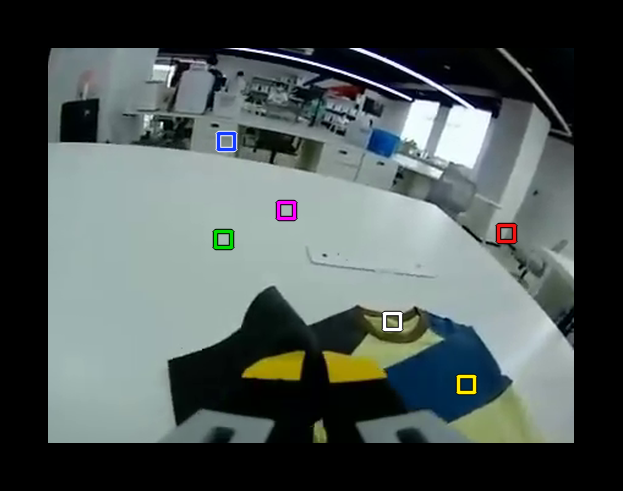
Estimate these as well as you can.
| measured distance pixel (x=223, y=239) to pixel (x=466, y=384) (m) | 0.459 |
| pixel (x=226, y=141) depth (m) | 2.050 |
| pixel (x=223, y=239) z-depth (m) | 0.444 |
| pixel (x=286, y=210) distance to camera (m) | 0.621 |
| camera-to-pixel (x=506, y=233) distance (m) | 3.736 |
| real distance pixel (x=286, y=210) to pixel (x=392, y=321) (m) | 0.373 |
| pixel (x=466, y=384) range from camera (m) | 0.277 |
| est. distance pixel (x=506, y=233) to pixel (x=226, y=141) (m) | 4.674 |
